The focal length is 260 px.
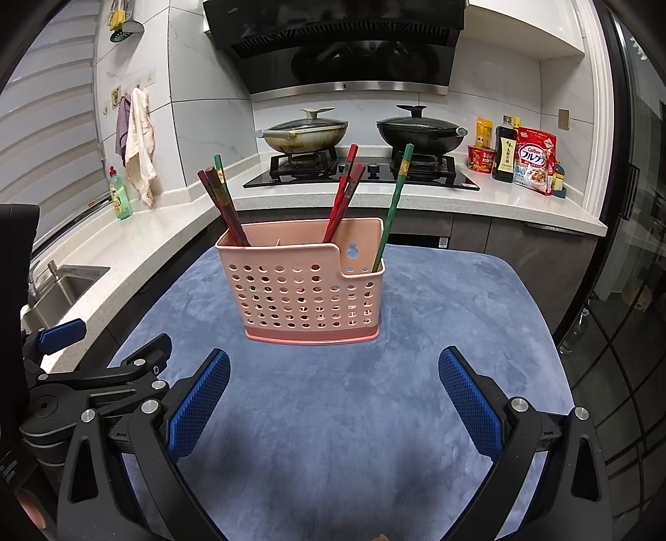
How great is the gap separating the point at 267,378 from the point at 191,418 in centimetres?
22.9

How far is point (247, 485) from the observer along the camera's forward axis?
0.18m

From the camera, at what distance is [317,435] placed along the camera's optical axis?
23.0 centimetres

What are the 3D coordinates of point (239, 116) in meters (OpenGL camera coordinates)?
(-0.427, 0.735, -0.933)

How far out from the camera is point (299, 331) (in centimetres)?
32.3

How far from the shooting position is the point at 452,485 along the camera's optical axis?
0.557 feet

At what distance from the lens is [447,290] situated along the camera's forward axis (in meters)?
0.40

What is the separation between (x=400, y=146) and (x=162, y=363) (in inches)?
34.53

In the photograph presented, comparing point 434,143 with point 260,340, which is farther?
point 434,143

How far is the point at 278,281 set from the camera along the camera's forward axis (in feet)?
0.91

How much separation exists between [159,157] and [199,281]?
1.820ft

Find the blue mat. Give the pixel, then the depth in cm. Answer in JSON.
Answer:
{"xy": [333, 416], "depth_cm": 24.7}

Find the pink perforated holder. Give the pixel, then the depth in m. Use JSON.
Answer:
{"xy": [306, 287], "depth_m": 0.280}

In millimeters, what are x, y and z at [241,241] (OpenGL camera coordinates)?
(-114, 46, -300)

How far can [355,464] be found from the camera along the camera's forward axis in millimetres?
202

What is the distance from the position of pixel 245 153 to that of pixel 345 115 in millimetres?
494

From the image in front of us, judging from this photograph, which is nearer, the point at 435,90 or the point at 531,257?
the point at 531,257

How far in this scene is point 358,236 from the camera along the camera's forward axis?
0.31 meters

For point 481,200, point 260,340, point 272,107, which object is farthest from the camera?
point 272,107
